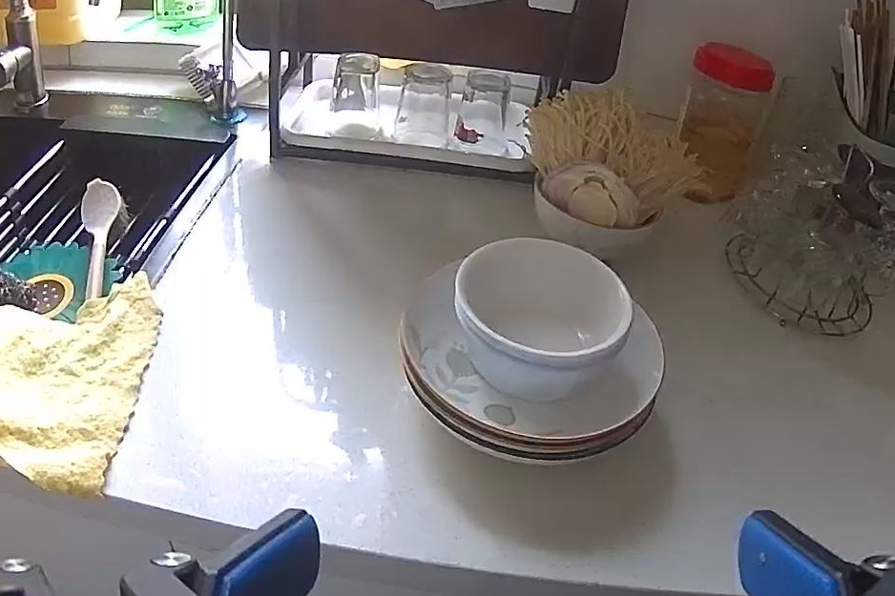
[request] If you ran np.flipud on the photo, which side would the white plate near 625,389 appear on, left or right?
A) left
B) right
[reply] B
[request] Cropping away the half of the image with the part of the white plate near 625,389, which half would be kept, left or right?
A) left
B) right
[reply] A
